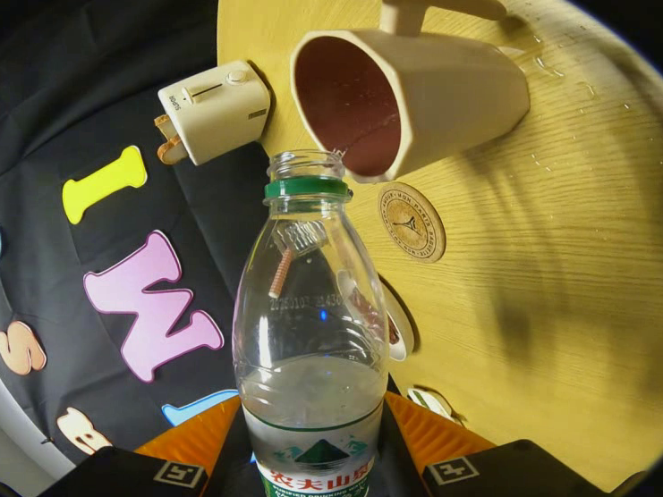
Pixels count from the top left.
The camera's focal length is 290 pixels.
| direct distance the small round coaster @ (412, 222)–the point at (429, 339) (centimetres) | 21 |
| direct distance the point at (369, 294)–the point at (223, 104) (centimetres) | 41 |
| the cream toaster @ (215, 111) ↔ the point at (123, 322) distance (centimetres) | 59 |
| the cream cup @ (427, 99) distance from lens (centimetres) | 9 |
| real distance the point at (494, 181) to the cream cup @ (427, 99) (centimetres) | 13 |
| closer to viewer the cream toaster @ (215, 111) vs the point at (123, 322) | cream toaster @ (215, 111) |
